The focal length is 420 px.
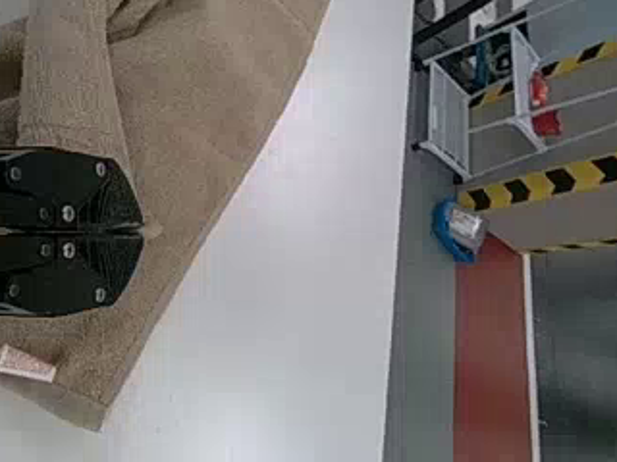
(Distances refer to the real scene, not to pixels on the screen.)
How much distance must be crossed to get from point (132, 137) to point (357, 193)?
0.25 m

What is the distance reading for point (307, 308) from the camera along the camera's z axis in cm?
37.3

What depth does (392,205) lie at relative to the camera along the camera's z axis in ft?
1.61

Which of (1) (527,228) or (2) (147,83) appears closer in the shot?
(2) (147,83)

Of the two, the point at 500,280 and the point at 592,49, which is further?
the point at 500,280

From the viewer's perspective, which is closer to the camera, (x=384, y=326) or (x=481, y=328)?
(x=384, y=326)

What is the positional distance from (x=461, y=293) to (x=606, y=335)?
2.49 m

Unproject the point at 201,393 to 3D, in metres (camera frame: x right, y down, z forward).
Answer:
(-0.076, 0.115, 0.291)

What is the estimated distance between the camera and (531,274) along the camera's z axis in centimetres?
289.5

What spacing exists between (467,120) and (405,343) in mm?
1371

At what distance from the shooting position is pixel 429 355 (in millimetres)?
1895

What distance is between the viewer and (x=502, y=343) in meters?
2.41

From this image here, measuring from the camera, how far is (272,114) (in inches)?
14.53

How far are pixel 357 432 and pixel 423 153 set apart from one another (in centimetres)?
197.5

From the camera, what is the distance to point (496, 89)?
238.9cm

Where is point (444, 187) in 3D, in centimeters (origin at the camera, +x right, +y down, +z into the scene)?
(71.7, -23.2, 227.2)

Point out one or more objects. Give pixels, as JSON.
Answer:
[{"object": "pale label", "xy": [24, 364]}]

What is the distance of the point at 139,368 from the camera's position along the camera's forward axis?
26.6 cm
